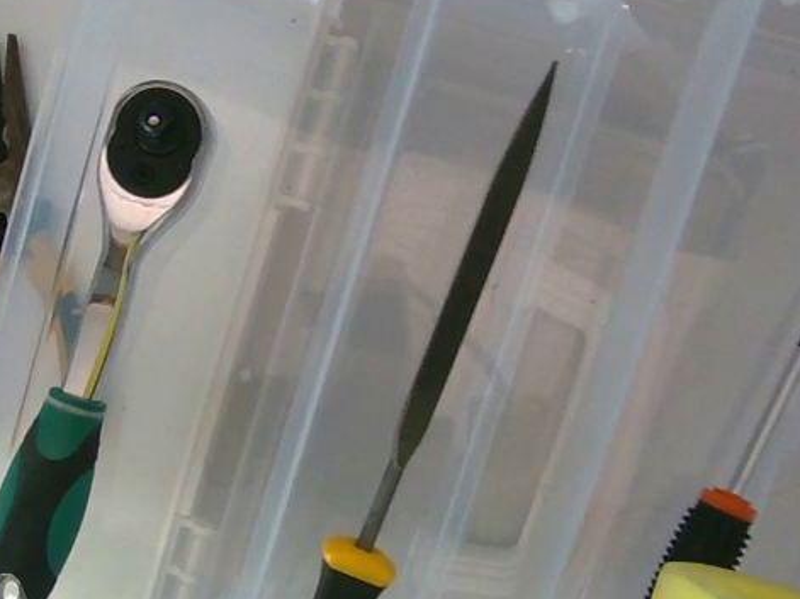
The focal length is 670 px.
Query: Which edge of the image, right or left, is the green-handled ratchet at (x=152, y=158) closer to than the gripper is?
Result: Left.
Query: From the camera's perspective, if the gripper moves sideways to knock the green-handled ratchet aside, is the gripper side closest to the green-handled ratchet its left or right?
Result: Left.
